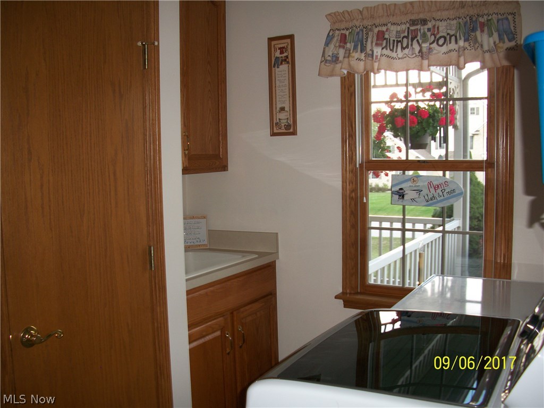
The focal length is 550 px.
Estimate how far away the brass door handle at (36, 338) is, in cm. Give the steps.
Endpoints: (20, 343), (62, 330)
True span ≈ 13.1 cm
Span in pixels = √((62 - 20)² + (343 - 330)²) = 44 px
Distance = focal length · true span / span in pixels = 550 · 13.1 / 44 = 163.8 cm
